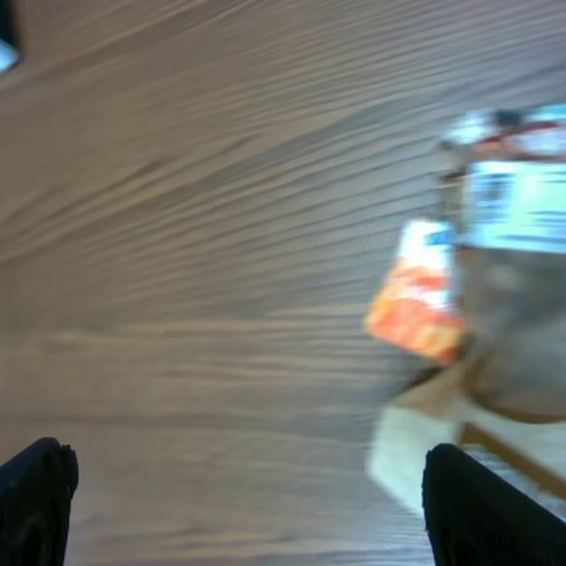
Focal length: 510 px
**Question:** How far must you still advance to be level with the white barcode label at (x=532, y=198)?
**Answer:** About 14.0 cm along the axis.

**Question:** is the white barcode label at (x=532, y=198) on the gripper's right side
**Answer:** yes

